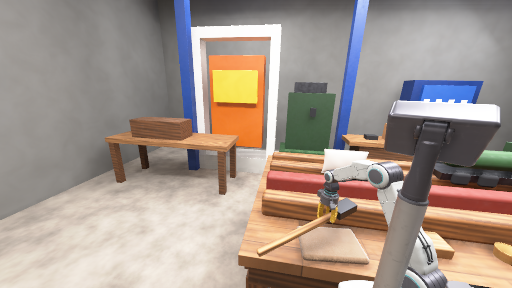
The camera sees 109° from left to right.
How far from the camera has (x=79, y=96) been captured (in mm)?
3104

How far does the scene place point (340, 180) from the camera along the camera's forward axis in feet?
2.77

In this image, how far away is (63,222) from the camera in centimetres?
231.0

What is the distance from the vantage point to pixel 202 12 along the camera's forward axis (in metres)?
4.62

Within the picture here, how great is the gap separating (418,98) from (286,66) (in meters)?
2.92

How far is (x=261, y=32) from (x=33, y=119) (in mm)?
3534

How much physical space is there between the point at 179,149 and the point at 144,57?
2385mm

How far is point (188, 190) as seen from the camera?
10.142 feet

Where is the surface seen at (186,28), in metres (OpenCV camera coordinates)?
(-1.163, -1.933, 3.102)

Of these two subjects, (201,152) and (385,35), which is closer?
(201,152)

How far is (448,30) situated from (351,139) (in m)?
3.29

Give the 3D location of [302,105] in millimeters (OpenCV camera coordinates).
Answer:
(831, -688, 3311)

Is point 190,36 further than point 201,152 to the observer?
No

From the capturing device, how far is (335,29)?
13.965 feet

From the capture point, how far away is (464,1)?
3.76 metres

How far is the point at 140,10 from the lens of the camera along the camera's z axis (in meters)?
4.22

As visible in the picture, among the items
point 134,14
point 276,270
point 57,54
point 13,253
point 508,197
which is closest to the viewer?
point 276,270

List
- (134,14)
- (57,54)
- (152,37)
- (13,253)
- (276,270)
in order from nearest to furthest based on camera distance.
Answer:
(276,270), (13,253), (57,54), (134,14), (152,37)

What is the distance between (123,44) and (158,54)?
3.588ft

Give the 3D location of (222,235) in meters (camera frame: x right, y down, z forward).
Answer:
(-0.391, 1.069, 2.165)

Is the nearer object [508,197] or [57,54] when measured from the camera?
[508,197]

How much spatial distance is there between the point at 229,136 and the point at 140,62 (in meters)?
3.00

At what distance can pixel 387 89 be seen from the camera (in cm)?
441.8
